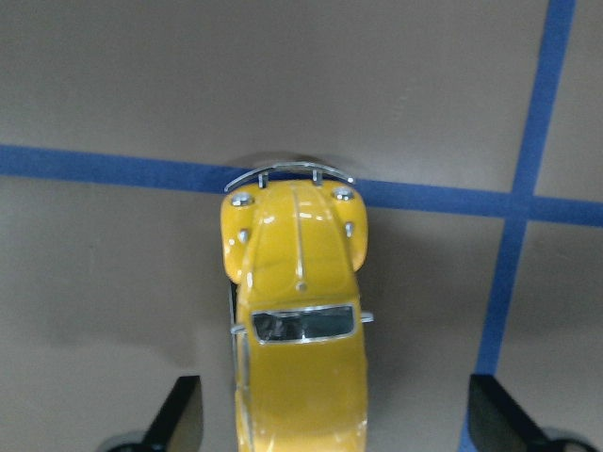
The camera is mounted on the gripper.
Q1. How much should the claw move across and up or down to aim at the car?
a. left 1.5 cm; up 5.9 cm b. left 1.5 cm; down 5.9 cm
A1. a. left 1.5 cm; up 5.9 cm

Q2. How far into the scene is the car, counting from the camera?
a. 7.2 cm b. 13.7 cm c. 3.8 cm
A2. b. 13.7 cm

